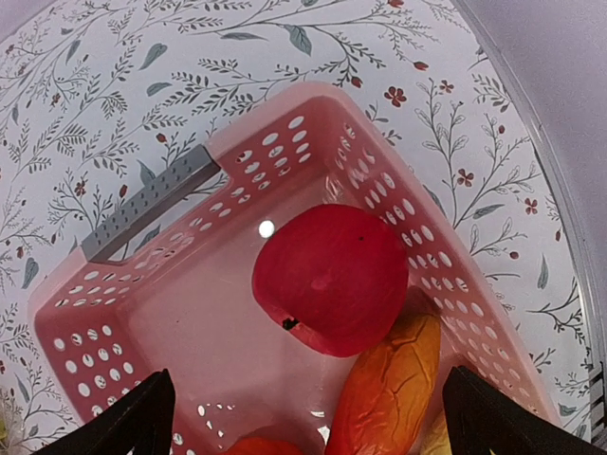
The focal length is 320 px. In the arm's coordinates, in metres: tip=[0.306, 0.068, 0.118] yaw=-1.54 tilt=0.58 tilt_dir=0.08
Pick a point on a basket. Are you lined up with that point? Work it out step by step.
Basket: pixel (313, 106)
Spot straight below the gripper: (312, 349)
Error right in the image ≈ 0.003 m
Error up in the image ≈ 0.112 m
Image right, in the arm's axes = (cos(yaw), sin(yaw)) = (cos(-1.54), sin(-1.54)) = (0.031, -1.000)
Image up, in the arm's axes = (-sin(yaw), cos(yaw)) = (1.000, 0.031)
Move = error right × image right + error up × image up = 0.003 × (0.031, -1.000) + 0.112 × (1.000, 0.031) = (0.112, 0.000) m
New position = tip + move = (0.306, 0.068) + (0.112, 0.000) = (0.418, 0.068) m
Distance to move = √(0.112² + 0.000²) = 0.112 m
Lined up (within 0.02 m)? 0.112 ≥ 0.02, so no
